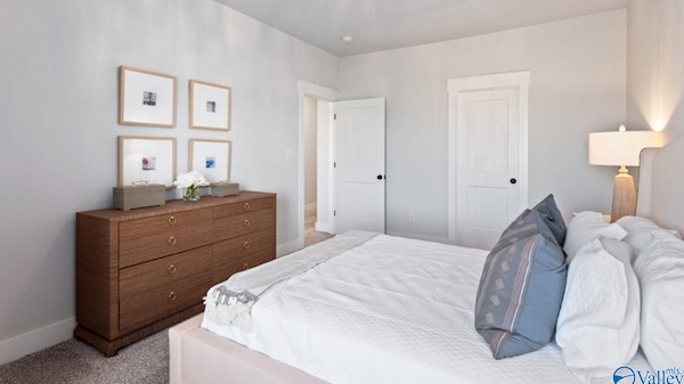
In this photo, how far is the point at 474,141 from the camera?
4.30 meters

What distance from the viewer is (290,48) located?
414cm

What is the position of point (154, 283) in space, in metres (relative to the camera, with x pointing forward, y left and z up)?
(2.28, 1.23, -0.60)

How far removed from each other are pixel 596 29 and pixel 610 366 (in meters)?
3.85

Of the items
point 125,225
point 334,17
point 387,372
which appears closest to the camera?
point 387,372

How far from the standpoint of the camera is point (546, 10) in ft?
11.5

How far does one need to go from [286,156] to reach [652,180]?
328cm

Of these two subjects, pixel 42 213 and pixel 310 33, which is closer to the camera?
pixel 42 213

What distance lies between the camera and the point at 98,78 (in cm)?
240

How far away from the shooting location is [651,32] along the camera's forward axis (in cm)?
256

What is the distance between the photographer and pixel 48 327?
86.6 inches

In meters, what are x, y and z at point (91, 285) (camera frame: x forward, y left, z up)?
(2.18, 1.57, -0.59)

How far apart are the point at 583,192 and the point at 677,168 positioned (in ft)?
7.95

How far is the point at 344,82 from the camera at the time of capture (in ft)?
16.7

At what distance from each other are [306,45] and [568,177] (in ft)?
11.1

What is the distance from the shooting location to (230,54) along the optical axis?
342cm

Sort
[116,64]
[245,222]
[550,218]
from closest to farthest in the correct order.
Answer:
[550,218]
[116,64]
[245,222]

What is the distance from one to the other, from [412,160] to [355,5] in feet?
6.80

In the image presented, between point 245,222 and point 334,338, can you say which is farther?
point 245,222

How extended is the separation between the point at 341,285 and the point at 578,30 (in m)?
3.84

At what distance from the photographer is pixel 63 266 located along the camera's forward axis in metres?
2.27

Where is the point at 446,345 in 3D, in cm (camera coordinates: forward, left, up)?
(115, -34, -50)

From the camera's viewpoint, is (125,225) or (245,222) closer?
(125,225)
